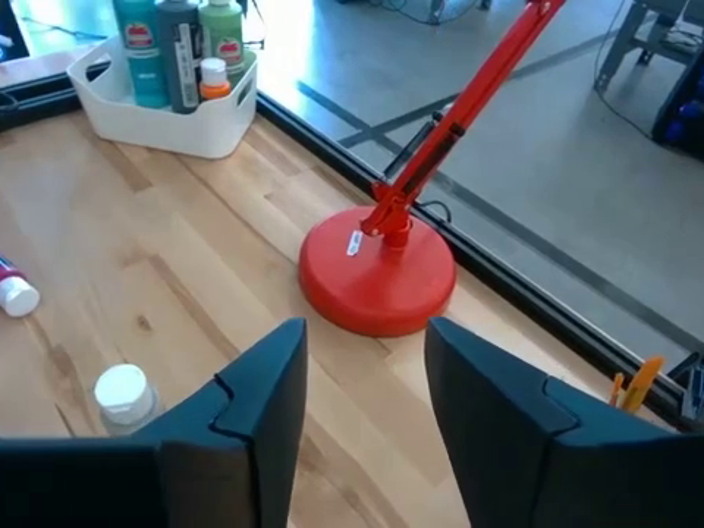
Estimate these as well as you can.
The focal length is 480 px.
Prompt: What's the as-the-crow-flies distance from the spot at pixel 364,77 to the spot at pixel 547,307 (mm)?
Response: 2382 mm

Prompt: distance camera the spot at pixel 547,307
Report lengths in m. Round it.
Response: 0.44 m

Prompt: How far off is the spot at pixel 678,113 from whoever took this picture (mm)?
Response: 2242 mm

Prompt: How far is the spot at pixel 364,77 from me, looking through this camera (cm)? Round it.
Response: 257 cm

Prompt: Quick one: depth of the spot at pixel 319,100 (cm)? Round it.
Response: 236 cm

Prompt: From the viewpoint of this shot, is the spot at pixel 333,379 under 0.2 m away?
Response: No

